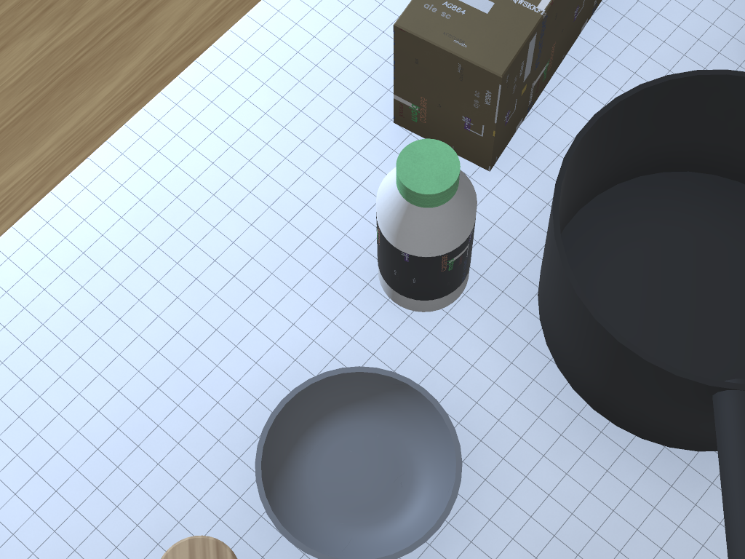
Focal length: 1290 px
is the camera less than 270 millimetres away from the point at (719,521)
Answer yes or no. No
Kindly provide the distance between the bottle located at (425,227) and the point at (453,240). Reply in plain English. Looks like 17 millimetres.
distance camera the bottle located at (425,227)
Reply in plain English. About 614 millimetres from the camera.
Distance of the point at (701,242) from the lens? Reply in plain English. I'd estimate 701 millimetres.
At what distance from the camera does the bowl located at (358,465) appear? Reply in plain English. Depth: 650 millimetres.
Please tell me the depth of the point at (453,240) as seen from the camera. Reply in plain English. Roughly 622 millimetres from the viewpoint.
